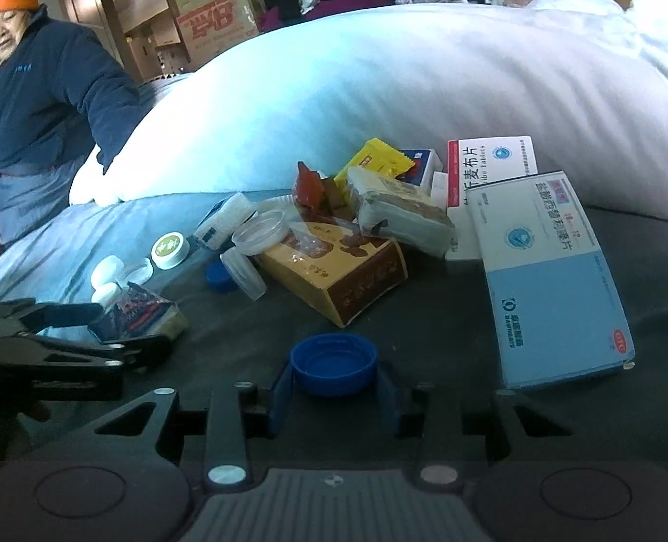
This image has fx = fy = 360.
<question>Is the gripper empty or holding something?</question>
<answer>holding something</answer>
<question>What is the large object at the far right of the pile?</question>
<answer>a blue-and-white box</answer>
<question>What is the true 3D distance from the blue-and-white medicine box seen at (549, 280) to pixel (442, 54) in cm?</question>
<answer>22.3 cm.</answer>
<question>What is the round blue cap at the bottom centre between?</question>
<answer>The blue cap is between the gripper's jaws.</answer>
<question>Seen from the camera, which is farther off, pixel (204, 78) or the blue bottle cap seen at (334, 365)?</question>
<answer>Pixel (204, 78).</answer>
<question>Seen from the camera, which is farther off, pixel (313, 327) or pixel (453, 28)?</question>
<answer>Pixel (453, 28).</answer>
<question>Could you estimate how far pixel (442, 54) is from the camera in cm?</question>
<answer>25.9 cm.</answer>
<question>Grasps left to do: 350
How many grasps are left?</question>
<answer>350 grasps</answer>
